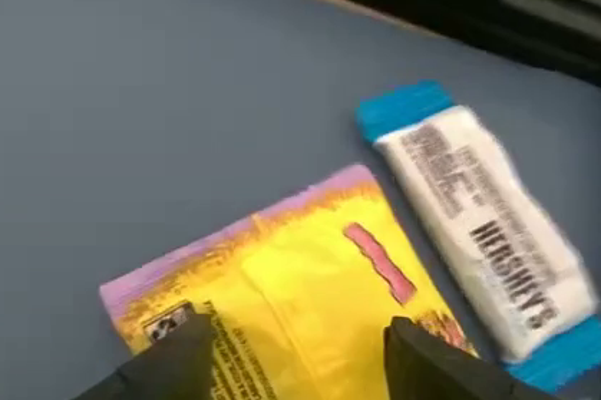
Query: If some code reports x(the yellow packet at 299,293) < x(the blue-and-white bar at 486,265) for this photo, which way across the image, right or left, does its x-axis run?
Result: right
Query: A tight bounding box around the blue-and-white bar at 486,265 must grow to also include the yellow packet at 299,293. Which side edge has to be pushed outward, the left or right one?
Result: left
